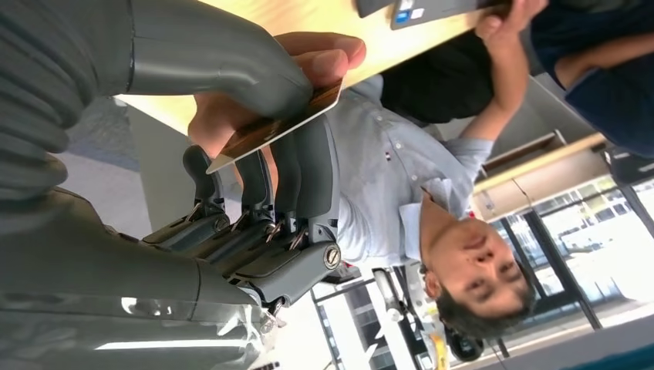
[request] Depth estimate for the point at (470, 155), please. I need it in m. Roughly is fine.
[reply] roughly 0.83 metres
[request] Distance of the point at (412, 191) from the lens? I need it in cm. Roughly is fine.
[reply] roughly 76 centimetres
